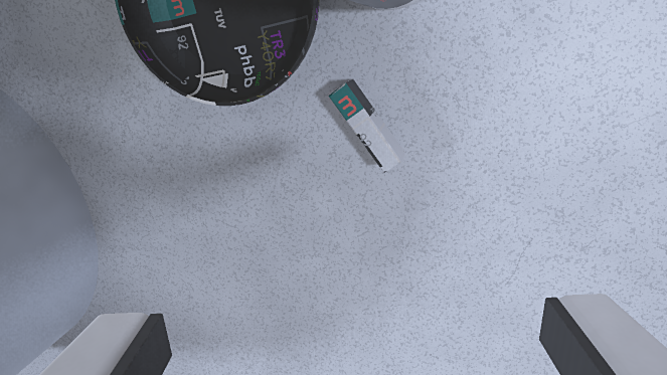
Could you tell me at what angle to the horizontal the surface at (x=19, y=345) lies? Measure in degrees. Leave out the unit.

88

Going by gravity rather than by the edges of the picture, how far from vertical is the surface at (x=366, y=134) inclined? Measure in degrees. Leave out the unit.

90

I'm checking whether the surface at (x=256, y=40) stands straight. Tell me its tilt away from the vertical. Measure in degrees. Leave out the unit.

90

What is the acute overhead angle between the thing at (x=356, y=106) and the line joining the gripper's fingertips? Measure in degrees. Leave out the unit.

55

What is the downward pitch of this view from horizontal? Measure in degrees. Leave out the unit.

65

